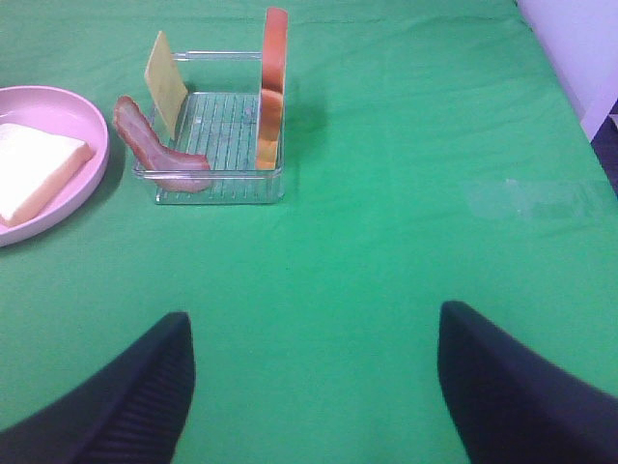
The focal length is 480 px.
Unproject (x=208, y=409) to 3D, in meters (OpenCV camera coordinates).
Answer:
(-0.071, 0.138, 0.344)

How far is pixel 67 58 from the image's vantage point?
2.009 feet

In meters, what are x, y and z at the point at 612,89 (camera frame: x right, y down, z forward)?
(0.339, -0.140, 0.544)

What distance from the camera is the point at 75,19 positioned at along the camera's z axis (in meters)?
0.67

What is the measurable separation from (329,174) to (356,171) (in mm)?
28

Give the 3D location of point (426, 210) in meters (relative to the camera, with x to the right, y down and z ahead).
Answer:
(0.112, -0.004, 0.463)

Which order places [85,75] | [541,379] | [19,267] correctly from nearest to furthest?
[541,379], [19,267], [85,75]

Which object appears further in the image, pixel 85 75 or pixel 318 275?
pixel 85 75

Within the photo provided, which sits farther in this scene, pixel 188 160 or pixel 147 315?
pixel 188 160

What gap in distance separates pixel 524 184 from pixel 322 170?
0.665ft

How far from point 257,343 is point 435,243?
183 mm

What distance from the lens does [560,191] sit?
1.570ft

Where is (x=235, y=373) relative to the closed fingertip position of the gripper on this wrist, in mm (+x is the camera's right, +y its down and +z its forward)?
(-55, 87, 240)

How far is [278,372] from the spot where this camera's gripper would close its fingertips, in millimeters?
257

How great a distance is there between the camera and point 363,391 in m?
0.35

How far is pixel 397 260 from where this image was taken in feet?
1.40

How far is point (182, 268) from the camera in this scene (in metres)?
0.42

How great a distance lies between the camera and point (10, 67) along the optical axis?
59.9 cm

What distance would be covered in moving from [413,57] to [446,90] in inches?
2.94

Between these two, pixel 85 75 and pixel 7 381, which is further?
pixel 85 75

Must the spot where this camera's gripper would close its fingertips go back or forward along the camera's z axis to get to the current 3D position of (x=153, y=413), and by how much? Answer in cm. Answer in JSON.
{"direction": "back", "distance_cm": 2.9}

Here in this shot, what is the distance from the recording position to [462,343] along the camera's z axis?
0.10m

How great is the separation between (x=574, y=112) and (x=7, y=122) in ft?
2.06

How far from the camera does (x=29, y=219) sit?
44.2 centimetres

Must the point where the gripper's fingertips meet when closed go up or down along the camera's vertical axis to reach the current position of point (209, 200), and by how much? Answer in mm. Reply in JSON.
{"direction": "up", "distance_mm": 45}

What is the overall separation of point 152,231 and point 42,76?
0.961ft

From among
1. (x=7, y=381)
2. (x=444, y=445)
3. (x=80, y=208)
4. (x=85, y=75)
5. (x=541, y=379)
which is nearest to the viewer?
(x=541, y=379)
